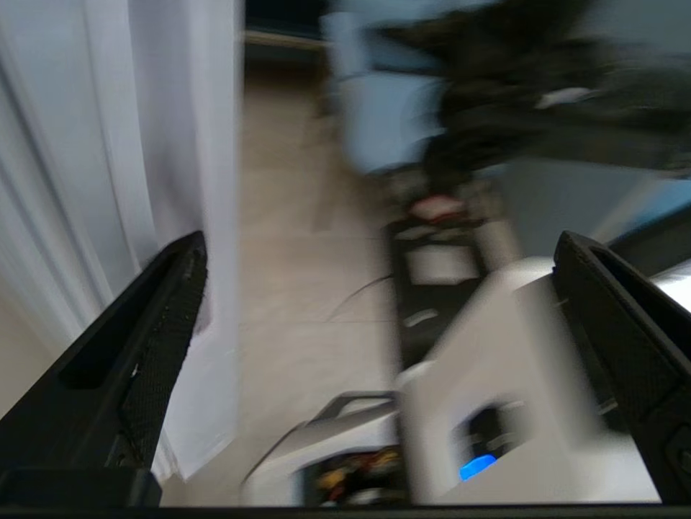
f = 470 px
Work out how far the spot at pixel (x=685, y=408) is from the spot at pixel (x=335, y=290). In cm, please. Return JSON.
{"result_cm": 150.6}
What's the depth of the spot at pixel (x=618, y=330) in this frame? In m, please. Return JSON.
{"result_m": 0.104}
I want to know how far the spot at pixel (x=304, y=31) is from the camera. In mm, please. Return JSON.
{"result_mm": 1981}
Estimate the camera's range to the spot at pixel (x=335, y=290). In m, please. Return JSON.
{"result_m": 1.585}
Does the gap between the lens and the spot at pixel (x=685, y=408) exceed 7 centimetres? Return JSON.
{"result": true}
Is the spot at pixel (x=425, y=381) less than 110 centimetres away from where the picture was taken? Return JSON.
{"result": true}
